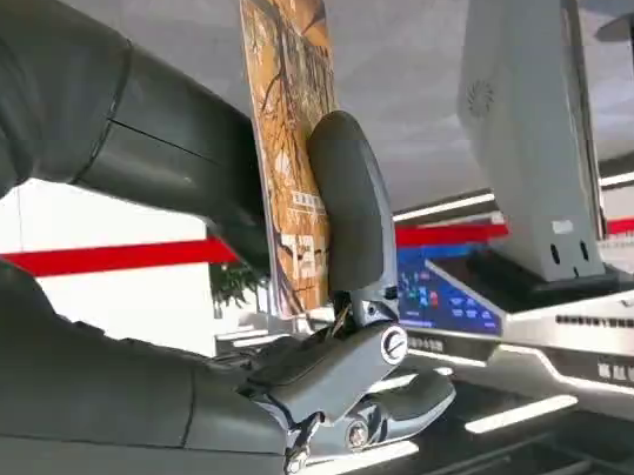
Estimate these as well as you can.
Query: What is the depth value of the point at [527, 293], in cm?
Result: I'd estimate 110.7 centimeters.
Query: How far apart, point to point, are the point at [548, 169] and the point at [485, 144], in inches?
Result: About 6.9 inches.
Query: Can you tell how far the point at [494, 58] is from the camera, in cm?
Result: That's 125.5 centimeters.
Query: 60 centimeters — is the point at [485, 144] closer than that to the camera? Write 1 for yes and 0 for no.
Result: 0
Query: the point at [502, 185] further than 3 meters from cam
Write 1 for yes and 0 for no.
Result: 0
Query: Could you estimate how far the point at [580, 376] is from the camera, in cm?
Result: 569.9 centimeters or so.
